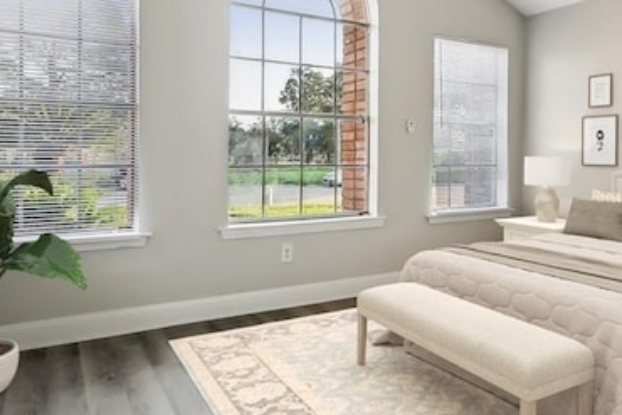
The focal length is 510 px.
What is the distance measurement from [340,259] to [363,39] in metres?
1.96

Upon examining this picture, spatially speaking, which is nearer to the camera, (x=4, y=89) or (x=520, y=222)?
(x=4, y=89)

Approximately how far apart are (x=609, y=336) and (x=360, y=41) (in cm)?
320

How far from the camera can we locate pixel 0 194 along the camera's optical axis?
267cm

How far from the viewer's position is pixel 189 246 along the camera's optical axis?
377 centimetres

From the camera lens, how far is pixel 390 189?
4.58 m

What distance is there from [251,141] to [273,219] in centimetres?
65

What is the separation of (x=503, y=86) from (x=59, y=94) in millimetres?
4172

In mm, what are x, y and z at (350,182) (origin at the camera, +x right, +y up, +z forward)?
(362, 236, 4604)

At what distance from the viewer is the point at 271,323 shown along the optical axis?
12.5ft

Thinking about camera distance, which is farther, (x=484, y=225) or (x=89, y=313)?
(x=484, y=225)

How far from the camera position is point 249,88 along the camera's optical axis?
4028 millimetres

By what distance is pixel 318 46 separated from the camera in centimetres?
431

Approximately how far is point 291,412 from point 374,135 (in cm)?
261

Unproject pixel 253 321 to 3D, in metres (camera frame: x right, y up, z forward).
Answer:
(-0.42, -0.82, 3.85)

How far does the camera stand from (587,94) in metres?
4.67

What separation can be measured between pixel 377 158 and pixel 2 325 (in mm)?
2982

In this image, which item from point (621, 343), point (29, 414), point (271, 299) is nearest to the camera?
point (621, 343)

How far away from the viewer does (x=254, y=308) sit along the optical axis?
405 cm

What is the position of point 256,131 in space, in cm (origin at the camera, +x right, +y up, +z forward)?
(-43, 61, 407)

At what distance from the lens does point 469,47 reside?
197 inches

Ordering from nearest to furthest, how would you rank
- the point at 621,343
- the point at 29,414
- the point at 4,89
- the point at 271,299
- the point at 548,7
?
the point at 621,343 < the point at 29,414 < the point at 4,89 < the point at 271,299 < the point at 548,7

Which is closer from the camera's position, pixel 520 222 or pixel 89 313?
pixel 89 313
